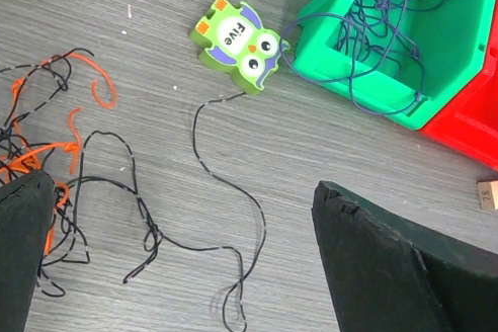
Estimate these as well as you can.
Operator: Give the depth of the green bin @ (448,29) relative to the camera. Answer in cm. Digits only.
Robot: 34.8
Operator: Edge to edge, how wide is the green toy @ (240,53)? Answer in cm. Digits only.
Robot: 6.8
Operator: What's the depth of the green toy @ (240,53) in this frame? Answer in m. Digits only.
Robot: 0.330
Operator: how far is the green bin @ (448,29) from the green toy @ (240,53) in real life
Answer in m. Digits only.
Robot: 0.172
